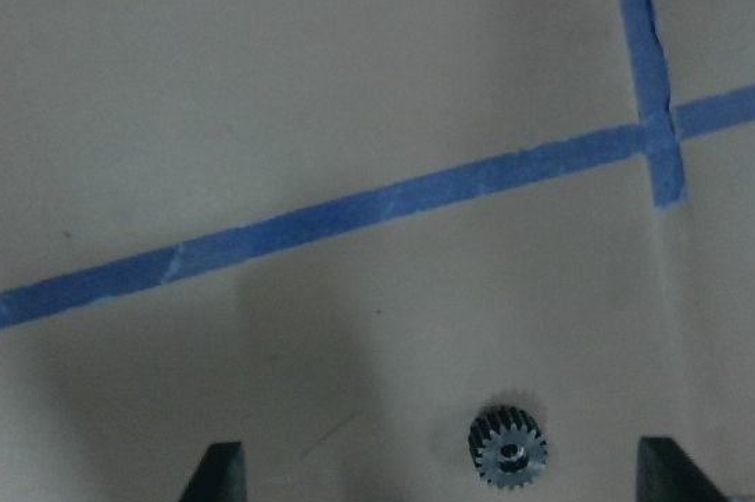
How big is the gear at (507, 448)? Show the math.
Physical size: about 2.4 cm
Edges: (487, 409), (525, 483)
Apparent size = sqrt((525 - 487)^2 + (483 - 409)^2) = 83 px
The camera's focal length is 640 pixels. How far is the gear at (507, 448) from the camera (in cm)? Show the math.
Distance from the camera = focal length * physical size / apparent size = 640 * 2.4 / 83 = 18.5 cm
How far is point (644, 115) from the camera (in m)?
0.18
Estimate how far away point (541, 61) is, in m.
0.17
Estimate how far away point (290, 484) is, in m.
0.19
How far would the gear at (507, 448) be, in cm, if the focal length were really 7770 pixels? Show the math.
Distance from the camera = focal length * physical size / apparent size = 7770 * 2.4 / 83 = 224.7 cm
